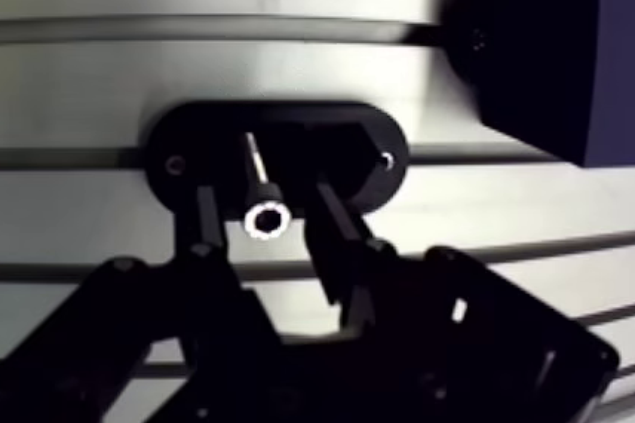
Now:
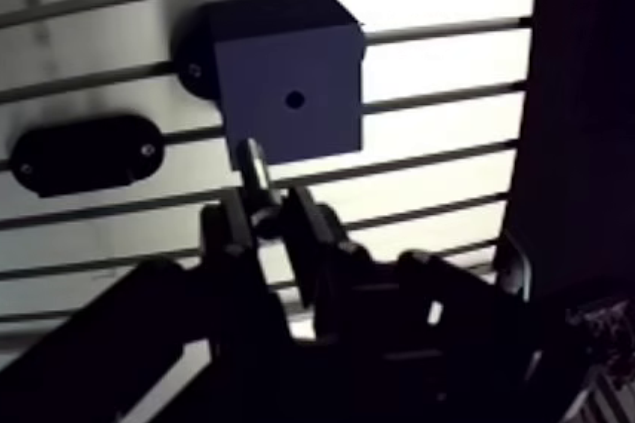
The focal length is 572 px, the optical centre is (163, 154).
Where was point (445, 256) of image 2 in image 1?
[632, 371]
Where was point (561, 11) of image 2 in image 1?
hidden
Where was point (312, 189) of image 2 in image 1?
[547, 263]
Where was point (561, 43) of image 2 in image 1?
hidden
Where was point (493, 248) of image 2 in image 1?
out of view
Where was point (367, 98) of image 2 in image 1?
hidden
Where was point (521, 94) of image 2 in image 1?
out of view
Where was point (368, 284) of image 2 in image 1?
on the gripper
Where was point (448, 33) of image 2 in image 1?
out of view
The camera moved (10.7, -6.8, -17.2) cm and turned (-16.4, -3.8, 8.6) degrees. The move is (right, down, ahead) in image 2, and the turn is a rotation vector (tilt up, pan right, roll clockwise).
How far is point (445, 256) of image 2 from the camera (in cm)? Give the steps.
In image 1: (632, 371)
Lens distortion: too large to triangulate
Estimated depth ~ 44.2 cm
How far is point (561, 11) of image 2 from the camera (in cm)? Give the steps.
In image 1: hidden, so can't triangulate
Estimated depth ~ 126.6 cm
